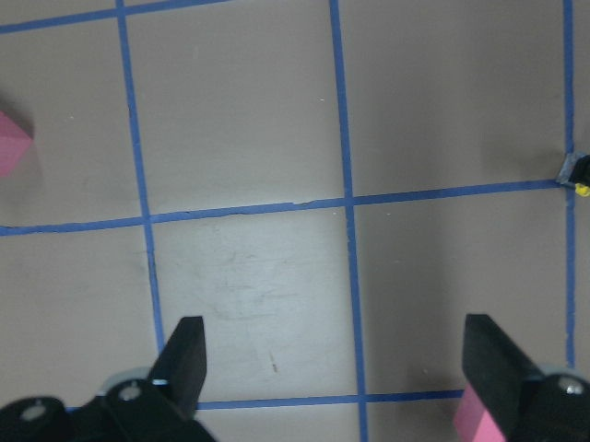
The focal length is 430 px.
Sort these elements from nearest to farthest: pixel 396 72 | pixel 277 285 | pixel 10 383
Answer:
pixel 396 72 → pixel 277 285 → pixel 10 383

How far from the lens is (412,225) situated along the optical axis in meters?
0.482

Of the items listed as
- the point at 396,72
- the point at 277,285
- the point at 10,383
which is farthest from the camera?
the point at 10,383

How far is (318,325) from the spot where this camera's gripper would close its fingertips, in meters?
0.355

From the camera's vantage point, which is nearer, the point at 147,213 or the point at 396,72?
the point at 396,72

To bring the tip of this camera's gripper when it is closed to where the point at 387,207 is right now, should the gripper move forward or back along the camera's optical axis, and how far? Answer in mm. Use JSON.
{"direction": "forward", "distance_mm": 323}

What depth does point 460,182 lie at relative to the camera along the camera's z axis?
18.63 inches

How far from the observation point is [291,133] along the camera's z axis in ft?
1.573

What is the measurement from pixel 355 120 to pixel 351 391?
0.316 m

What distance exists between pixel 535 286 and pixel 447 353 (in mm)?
123

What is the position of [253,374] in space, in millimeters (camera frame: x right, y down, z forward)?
(-58, 186, 517)

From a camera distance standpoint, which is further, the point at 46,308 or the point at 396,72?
the point at 46,308

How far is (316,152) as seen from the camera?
0.480m

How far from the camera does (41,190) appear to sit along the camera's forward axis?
507 mm

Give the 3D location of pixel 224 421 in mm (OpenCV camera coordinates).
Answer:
(-95, 248, 527)

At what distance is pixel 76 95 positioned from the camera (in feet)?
1.609

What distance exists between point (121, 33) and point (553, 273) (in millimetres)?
550

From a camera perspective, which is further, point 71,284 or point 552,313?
point 71,284

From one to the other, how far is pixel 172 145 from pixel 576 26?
1.478 ft

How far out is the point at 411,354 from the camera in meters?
0.500

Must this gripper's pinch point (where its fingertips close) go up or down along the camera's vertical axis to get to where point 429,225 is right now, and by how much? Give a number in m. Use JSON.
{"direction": "up", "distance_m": 0.032}

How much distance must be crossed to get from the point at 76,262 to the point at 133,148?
6.12 inches

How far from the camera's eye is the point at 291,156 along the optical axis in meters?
0.482

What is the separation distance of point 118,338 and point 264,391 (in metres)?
0.188

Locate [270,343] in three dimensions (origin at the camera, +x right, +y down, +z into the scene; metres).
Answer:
(-0.038, 0.147, 0.511)

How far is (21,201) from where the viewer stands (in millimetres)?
510

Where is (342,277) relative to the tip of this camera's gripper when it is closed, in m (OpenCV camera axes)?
(0.035, 0.028, 0.336)
